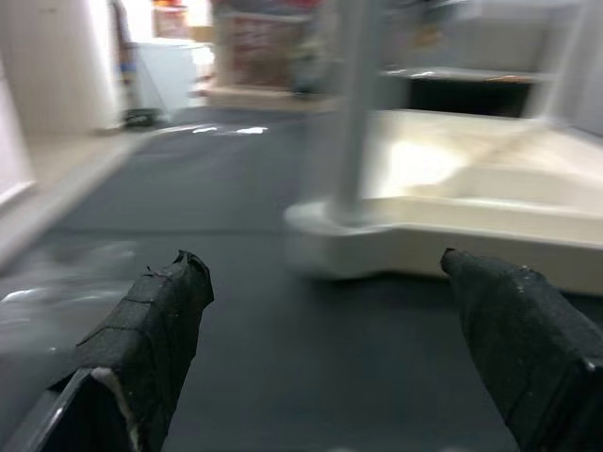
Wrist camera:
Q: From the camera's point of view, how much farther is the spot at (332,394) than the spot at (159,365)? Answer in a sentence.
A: Compared with the spot at (159,365), the spot at (332,394) is farther from the lens by 9.2 cm.
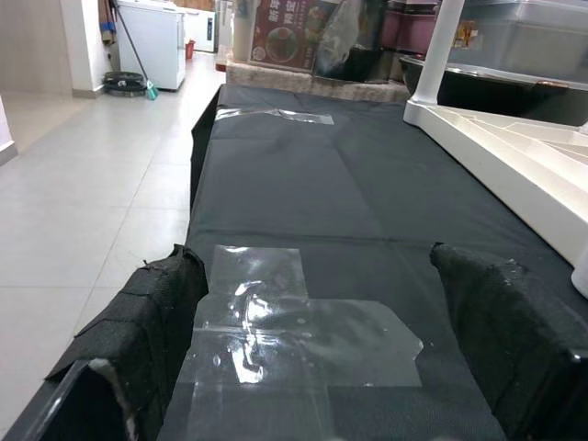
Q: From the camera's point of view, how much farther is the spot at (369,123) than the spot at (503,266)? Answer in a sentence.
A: Compared with the spot at (503,266), the spot at (369,123) is farther from the lens by 52.2 cm.
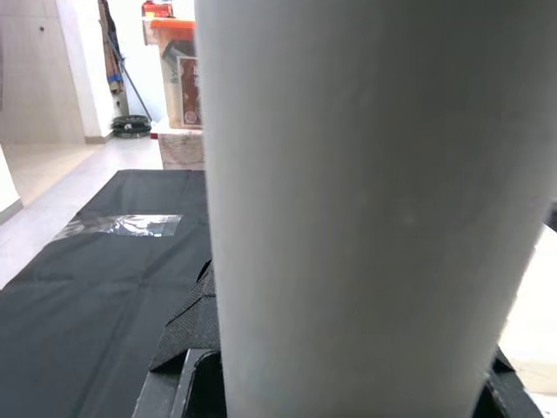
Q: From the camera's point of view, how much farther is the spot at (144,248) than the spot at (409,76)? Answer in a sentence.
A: Compared with the spot at (409,76), the spot at (144,248) is farther from the lens by 41.1 cm.
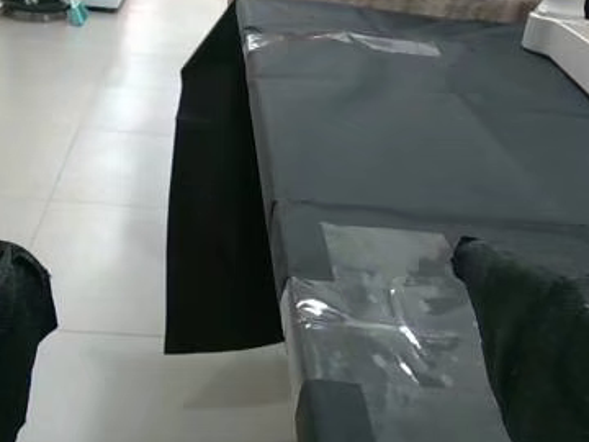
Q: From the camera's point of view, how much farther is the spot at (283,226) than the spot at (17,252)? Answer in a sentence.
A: Compared with the spot at (17,252), the spot at (283,226) is farther from the lens by 20.2 cm.
